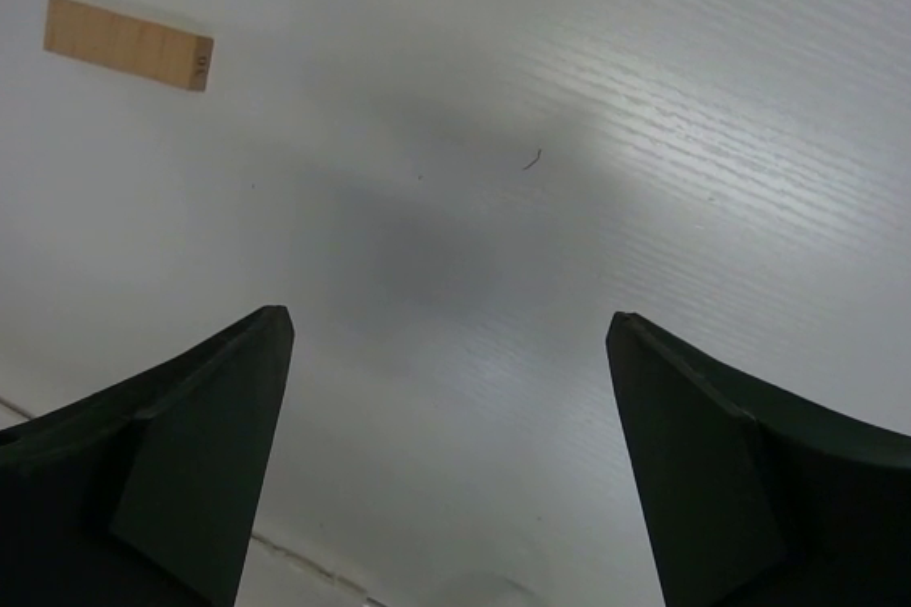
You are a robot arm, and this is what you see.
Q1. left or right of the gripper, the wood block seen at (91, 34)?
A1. Left.

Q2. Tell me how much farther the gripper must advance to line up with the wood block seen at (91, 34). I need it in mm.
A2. 175 millimeters.

